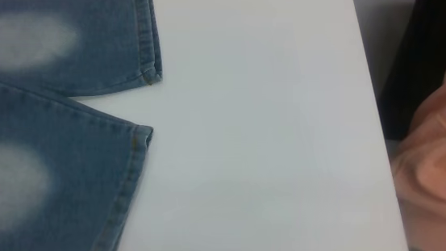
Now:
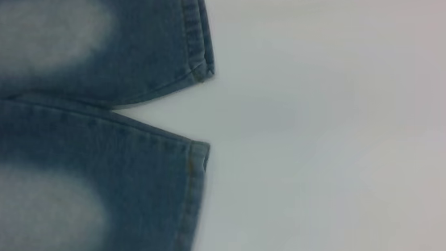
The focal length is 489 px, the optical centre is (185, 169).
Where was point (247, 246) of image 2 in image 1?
[181, 211]
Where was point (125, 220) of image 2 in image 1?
[68, 185]
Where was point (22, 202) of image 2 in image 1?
out of view
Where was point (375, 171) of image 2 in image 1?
[296, 157]
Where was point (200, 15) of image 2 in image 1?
[153, 37]
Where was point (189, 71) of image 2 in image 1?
[139, 74]
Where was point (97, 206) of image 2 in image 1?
[43, 173]
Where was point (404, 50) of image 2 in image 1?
[319, 73]
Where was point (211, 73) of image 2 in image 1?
[159, 76]
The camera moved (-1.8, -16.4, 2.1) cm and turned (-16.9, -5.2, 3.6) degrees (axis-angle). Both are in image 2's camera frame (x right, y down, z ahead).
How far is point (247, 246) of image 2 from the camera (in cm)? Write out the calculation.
In image 1: (181, 211)
Lens distortion: small
With the camera's turn undone = (181, 211) rotated by (16.9, 5.2, -3.6) degrees = (224, 64)
Shift in y = 64 − 246 = -182 px
Pixels from centre = 64 − 169 = -105 px
Depth = (focal length × move down − pixels from centre × move ahead) ÷ shift = (489 × (-16.4) − (-105) × 2.1) ÷ (-182) = (-8019.6 − (-220.5)) ÷ (-182) = -7799.1 ÷ (-182) = 42.9 cm
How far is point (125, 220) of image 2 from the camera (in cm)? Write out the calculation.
In image 1: (68, 185)
Lens distortion: small
With the camera's turn undone = (68, 185) rotated by (16.9, 5.2, -3.6) degrees = (108, 45)
Shift in y = 45 − 220 = -175 px
Pixels from centre = 45 − 169 = -124 px
Depth = (focal length × move down − pixels from centre × move ahead) ÷ shift = (489 × (-16.4) − (-124) × 2.1) ÷ (-175) = (-8019.6 − (-260.4)) ÷ (-175) = -7759.2 ÷ (-175) = 44.3 cm
